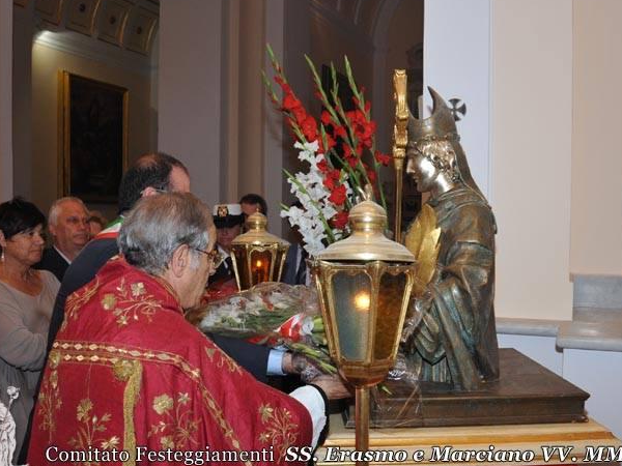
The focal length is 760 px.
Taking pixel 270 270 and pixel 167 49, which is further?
pixel 167 49

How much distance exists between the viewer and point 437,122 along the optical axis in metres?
2.66

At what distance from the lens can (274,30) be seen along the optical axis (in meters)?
9.42

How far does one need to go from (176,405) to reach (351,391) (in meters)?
0.59

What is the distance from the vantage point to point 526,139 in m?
3.81

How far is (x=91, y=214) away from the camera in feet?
20.4

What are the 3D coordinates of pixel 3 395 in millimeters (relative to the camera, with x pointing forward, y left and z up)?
(3805, 1549, -818)

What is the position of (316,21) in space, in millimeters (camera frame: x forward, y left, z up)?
(11245, -84, 3147)

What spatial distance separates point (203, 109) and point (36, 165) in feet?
14.6

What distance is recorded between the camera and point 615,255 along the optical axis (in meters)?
4.64

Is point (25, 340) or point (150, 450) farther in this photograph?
point (25, 340)

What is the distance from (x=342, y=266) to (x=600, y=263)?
132 inches

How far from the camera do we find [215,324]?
254 centimetres

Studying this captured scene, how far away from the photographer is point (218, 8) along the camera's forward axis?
28.7 feet

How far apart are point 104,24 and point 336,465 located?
1213cm

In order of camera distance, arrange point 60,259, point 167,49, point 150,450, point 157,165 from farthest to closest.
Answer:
point 167,49 → point 60,259 → point 157,165 → point 150,450

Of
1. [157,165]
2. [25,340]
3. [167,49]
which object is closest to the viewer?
[157,165]

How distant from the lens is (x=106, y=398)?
1.96 meters

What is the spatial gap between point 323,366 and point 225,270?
238 centimetres

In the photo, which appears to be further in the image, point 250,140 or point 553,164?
point 250,140

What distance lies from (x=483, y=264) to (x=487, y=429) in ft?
1.75

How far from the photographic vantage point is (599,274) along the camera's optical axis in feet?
15.3

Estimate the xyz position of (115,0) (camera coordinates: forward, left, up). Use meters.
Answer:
(12.85, 3.32, 3.95)
